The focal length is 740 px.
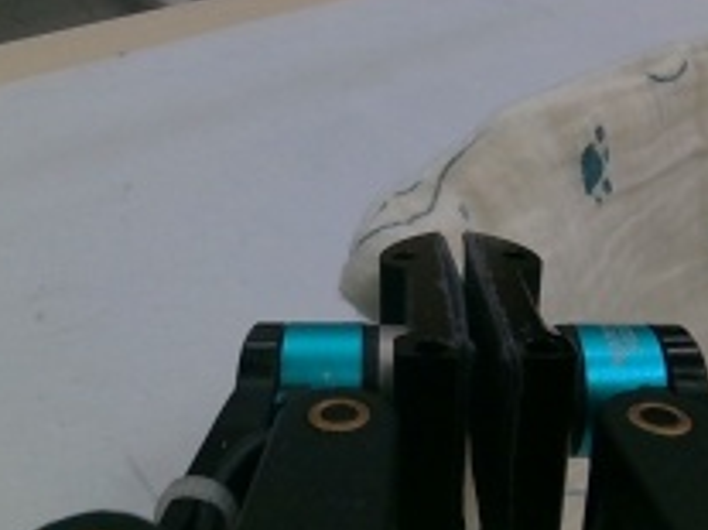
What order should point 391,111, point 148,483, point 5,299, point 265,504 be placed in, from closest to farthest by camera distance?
point 265,504 < point 148,483 < point 5,299 < point 391,111

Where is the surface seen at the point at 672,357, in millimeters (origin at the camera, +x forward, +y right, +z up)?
(78, 34, -10)

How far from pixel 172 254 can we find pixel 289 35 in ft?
0.516

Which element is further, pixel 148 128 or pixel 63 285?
pixel 148 128

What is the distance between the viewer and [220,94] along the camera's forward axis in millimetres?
311

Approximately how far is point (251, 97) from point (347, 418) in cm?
25.8

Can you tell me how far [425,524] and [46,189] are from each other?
221 millimetres

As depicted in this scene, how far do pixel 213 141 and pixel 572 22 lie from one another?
21.2 centimetres

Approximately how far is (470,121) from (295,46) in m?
0.096

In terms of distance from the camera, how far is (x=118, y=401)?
196 mm

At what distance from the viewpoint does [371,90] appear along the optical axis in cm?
31.9

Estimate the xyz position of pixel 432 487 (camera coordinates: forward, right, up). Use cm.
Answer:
(7.8, 0.8, -2.3)

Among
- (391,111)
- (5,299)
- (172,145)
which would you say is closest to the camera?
(5,299)

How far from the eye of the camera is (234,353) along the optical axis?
21.0 cm

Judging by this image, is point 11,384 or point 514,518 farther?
point 11,384

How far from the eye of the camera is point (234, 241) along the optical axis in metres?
0.244

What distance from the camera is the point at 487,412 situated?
8.2 cm

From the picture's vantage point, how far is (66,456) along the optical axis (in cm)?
18.4

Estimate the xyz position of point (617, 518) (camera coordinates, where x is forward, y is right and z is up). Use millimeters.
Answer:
(67, 24, -23)

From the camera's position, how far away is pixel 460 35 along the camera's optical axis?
0.362 metres

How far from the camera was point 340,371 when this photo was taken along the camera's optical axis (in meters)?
0.082

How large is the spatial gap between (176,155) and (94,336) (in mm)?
90

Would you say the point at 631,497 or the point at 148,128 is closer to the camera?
the point at 631,497
